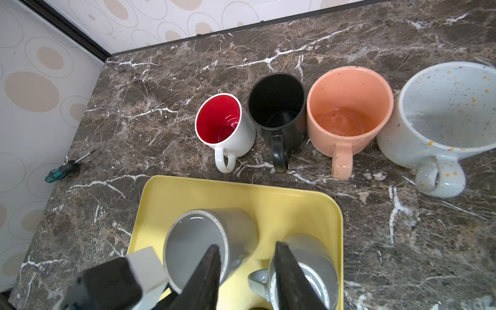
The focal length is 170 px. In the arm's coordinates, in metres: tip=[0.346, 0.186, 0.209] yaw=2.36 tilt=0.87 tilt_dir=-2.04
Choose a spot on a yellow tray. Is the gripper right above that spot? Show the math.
Yellow tray: pixel (286, 211)
Going straight down, the gripper lands at: (289, 231)
Offset right in the picture ≈ -0.002 m
Offset up in the picture ≈ 0.028 m
Picture right, in the arm's axes = (cos(yaw), sin(yaw)) = (cos(2.36), sin(2.36)) = (-0.710, 0.704)
Picture up, in the arm's axes = (-sin(yaw), cos(yaw)) = (-0.704, -0.710)
Move = offset right × picture right + offset up × picture up = -0.002 × (-0.710, 0.704) + 0.028 × (-0.704, -0.710) = (-0.018, -0.021) m
Target = tip + move = (0.346, 0.186) + (-0.018, -0.021) = (0.328, 0.165) m
Length of the move = √((-0.018)² + (-0.021)²) = 0.028 m
Lined up (within 0.02 m)? 0.028 ≥ 0.02, so no
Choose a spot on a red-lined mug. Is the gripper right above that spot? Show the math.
Red-lined mug: pixel (224, 128)
Going straight down, the gripper lands at: (289, 231)
Offset right in the picture ≈ -0.107 m
Offset up in the picture ≈ 0.174 m
Picture right, in the arm's axes = (cos(yaw), sin(yaw)) = (cos(2.36), sin(2.36)) = (-0.710, 0.704)
Picture up, in the arm's axes = (-sin(yaw), cos(yaw)) = (-0.704, -0.710)
Move = offset right × picture right + offset up × picture up = -0.107 × (-0.710, 0.704) + 0.174 × (-0.704, -0.710) = (-0.047, -0.199) m
Target = tip + move = (0.346, 0.186) + (-0.047, -0.199) = (0.299, -0.013) m
Length of the move = √((-0.047)² + (-0.199)²) = 0.204 m
Lined up (within 0.02 m)? 0.204 ≥ 0.02, so no
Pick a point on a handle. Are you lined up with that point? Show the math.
Handle: pixel (443, 166)
Going straight down, the gripper lands at: (289, 231)
Offset right in the picture ≈ 0.159 m
Offset up in the picture ≈ 0.059 m
Picture right, in the arm's axes = (cos(yaw), sin(yaw)) = (cos(2.36), sin(2.36)) = (-0.710, 0.704)
Picture up, in the arm's axes = (-sin(yaw), cos(yaw)) = (-0.704, -0.710)
Move = offset right × picture right + offset up × picture up = 0.159 × (-0.710, 0.704) + 0.059 × (-0.704, -0.710) = (-0.154, 0.070) m
Target = tip + move = (0.346, 0.186) + (-0.154, 0.070) = (0.192, 0.256) m
Length of the move = √((-0.154)² + 0.070²) = 0.169 m
Lined up (within 0.02 m)? 0.169 ≥ 0.02, so no
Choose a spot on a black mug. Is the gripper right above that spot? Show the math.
Black mug: pixel (276, 98)
Going straight down, the gripper lands at: (289, 231)
Offset right in the picture ≈ 0.001 m
Offset up in the picture ≈ 0.193 m
Picture right, in the arm's axes = (cos(yaw), sin(yaw)) = (cos(2.36), sin(2.36)) = (-0.710, 0.704)
Picture up, in the arm's axes = (-sin(yaw), cos(yaw)) = (-0.704, -0.710)
Move = offset right × picture right + offset up × picture up = 0.001 × (-0.710, 0.704) + 0.193 × (-0.704, -0.710) = (-0.137, -0.136) m
Target = tip + move = (0.346, 0.186) + (-0.137, -0.136) = (0.209, 0.050) m
Length of the move = √((-0.137)² + (-0.136)²) = 0.193 m
Lined up (within 0.02 m)? 0.193 ≥ 0.02, so no
